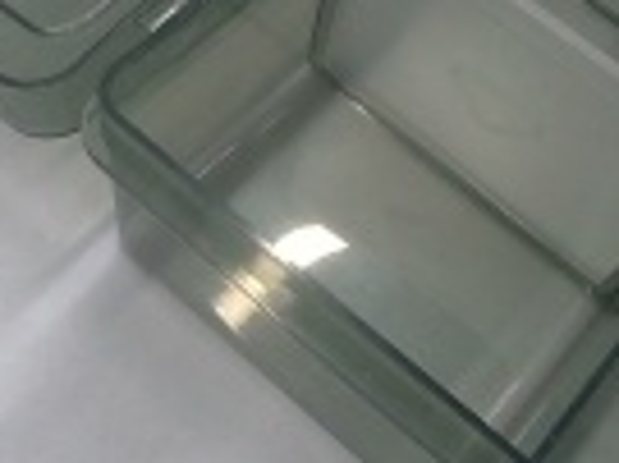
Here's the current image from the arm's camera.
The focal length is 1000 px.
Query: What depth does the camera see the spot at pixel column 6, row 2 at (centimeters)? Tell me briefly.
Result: It's roughly 14.3 cm from the lens.
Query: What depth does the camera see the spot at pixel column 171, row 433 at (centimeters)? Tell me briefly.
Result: It's roughly 14.1 cm from the lens.
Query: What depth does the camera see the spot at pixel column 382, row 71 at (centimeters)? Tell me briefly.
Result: It's roughly 15.8 cm from the lens.
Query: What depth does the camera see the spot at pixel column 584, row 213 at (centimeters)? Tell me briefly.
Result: It's roughly 14.8 cm from the lens.
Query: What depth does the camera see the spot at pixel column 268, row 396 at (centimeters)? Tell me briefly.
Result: It's roughly 14.5 cm from the lens.
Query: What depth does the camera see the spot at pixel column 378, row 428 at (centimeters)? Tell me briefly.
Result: It's roughly 13.2 cm from the lens.
